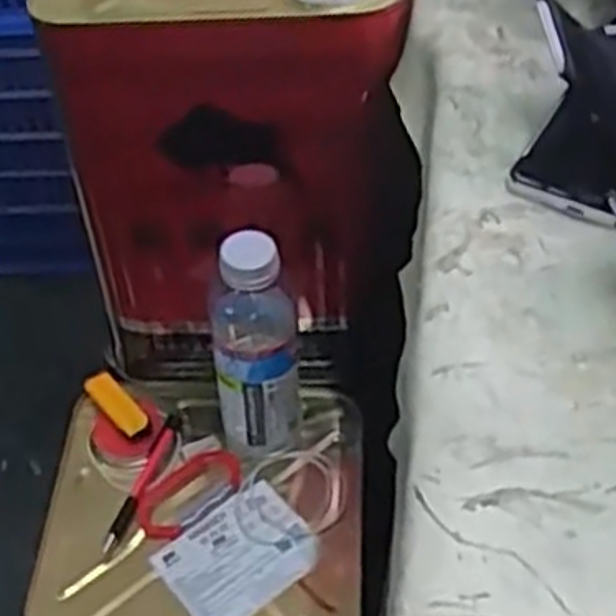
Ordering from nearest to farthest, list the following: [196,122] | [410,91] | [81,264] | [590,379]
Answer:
1. [590,379]
2. [410,91]
3. [196,122]
4. [81,264]

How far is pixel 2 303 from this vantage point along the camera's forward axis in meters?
1.47

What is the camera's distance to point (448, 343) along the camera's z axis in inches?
17.84

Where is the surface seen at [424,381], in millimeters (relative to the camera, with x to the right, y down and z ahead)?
(49, 31, 441)

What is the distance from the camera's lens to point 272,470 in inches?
33.41

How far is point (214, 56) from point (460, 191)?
8.96 inches

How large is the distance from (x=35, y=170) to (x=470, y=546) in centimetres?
111.0

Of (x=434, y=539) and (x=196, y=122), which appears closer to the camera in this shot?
(x=434, y=539)

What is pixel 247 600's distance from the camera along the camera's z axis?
763 mm

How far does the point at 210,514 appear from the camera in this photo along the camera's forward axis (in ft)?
2.67

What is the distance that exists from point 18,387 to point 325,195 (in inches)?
31.10

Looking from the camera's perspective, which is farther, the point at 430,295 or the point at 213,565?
the point at 213,565

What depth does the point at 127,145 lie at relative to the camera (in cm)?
71.2

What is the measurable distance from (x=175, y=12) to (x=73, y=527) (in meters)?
0.40

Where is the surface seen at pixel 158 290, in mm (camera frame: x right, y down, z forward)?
(-140, -16, 968)

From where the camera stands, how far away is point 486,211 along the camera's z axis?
510mm

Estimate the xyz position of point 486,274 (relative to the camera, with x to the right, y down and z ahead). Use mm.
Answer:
(82, -16, 481)

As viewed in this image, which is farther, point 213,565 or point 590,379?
point 213,565

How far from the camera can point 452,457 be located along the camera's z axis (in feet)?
1.36

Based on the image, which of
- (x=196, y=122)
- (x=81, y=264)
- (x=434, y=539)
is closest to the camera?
(x=434, y=539)

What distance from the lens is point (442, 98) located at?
1.892 feet

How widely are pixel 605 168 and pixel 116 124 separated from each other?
0.35 m

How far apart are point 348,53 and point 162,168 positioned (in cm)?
15.7
